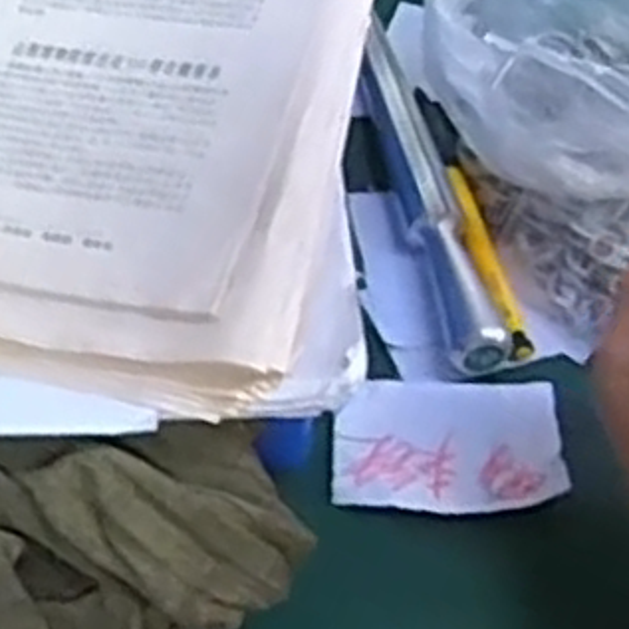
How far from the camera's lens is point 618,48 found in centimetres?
50.3

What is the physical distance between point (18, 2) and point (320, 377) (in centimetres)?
17.6

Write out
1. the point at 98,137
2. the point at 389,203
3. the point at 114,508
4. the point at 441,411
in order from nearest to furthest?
the point at 114,508, the point at 98,137, the point at 441,411, the point at 389,203

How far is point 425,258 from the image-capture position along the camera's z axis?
470mm

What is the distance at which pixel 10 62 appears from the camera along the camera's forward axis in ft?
1.291

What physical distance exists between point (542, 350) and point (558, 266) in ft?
0.108

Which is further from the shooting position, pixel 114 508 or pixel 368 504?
pixel 368 504

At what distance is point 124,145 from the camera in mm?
371

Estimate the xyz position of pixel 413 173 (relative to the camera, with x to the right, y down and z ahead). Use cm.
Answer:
(3.8, -5.5, 48.5)

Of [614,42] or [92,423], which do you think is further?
[614,42]

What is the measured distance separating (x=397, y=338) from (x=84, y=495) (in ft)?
0.521

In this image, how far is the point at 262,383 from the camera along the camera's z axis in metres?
0.330

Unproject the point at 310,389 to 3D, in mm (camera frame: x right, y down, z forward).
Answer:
(-1, 20, 335)

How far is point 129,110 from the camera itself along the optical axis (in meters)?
0.380

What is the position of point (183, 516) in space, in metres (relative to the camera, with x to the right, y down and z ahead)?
(-0.035, 0.054, 0.330)

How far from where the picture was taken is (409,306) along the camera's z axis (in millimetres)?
462

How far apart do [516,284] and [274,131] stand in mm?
138

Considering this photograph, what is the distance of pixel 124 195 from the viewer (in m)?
0.361

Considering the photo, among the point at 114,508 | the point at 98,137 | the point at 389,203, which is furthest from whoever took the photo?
the point at 389,203

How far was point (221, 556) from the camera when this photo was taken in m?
0.336

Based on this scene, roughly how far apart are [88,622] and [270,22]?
7.60 inches

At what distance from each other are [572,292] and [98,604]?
0.215m

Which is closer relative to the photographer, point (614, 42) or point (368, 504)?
point (368, 504)
